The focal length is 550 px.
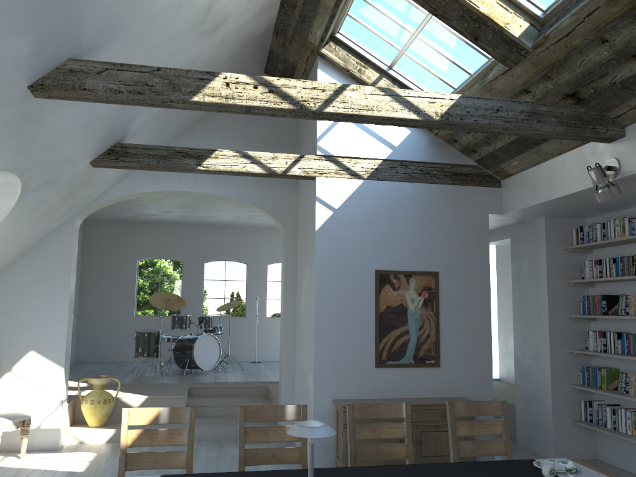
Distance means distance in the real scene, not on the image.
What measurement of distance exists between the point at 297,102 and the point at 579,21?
2.06 meters

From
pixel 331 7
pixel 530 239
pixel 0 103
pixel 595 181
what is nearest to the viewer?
pixel 0 103

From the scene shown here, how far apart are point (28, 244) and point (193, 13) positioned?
11.6 ft

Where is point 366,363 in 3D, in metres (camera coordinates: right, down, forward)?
(0.51, 1.34, 5.89)

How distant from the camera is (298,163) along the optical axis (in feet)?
19.8

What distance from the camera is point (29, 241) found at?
20.6 ft

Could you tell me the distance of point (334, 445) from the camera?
572cm

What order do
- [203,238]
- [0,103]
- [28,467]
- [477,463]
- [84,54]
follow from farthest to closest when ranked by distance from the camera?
[203,238], [28,467], [84,54], [0,103], [477,463]

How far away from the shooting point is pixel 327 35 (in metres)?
5.83

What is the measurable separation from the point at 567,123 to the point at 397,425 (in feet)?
8.98

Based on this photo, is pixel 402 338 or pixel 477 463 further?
pixel 402 338

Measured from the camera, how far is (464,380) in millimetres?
6074

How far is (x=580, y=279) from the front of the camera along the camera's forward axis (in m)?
6.19

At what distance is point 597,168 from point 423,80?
221 cm

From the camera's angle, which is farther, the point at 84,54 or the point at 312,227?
the point at 312,227

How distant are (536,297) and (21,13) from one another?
19.3 feet

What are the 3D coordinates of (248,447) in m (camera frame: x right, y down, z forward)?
(-0.83, 2.50, 6.58)

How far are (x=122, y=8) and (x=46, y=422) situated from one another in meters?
4.89

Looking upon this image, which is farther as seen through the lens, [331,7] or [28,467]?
[28,467]

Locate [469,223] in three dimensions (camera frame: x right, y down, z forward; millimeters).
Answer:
(1734, -167, 6315)

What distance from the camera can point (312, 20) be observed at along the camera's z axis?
5656 mm

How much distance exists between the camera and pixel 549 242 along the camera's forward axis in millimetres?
6483

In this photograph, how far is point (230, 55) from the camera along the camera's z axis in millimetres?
5943
